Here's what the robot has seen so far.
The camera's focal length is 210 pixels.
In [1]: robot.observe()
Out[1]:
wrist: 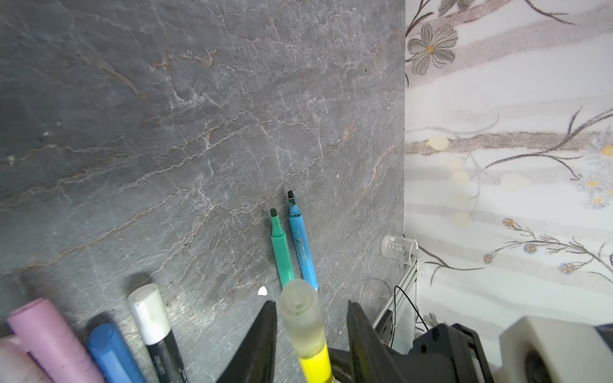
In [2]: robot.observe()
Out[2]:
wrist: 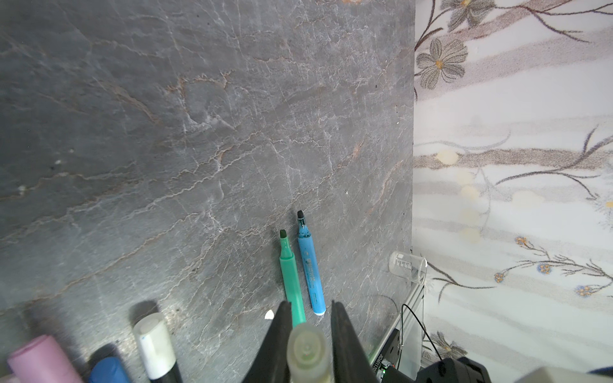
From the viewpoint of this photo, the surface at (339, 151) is 27.0 cm away.
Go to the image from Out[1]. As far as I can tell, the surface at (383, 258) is 45.2 cm from the camera.
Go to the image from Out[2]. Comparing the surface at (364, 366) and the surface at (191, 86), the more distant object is the surface at (191, 86).
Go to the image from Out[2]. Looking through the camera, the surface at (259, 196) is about 18.6 cm away.
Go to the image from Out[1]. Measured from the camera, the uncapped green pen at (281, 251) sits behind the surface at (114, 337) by 8.8 cm.
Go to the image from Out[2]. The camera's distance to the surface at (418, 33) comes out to 51.5 cm.
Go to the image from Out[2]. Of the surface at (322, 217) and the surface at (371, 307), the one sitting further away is the surface at (371, 307).
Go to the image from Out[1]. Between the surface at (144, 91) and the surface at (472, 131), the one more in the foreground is the surface at (144, 91).
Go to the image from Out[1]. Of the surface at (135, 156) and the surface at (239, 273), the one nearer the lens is the surface at (135, 156).
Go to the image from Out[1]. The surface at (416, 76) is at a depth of 53.2 cm.
